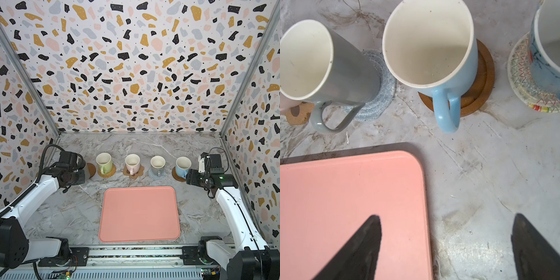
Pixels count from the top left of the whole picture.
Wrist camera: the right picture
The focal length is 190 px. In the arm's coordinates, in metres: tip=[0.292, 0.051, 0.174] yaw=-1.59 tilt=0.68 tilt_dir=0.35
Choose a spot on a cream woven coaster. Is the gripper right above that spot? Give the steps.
Cream woven coaster: pixel (520, 70)
Going straight down, the gripper lands at: (479, 177)
Error right in the picture ≈ 0.057 m
Error up in the picture ≈ 0.125 m
Picture right, in the arm's axes = (cos(yaw), sin(yaw)) = (cos(-1.59), sin(-1.59)) = (-0.019, -1.000)
Picture up, in the arm's axes = (-sin(yaw), cos(yaw)) = (1.000, -0.019)
Move = error right × picture right + error up × picture up = 0.057 × (-0.019, -1.000) + 0.125 × (1.000, -0.019) = (0.124, -0.059) m
Goal = tip + move = (0.292, 0.051) + (0.124, -0.059) = (0.416, -0.008) m
Distance to move = √(0.124² + (-0.059)²) = 0.137 m
Lined up (within 0.02 m)? 0.137 ≥ 0.02, so no
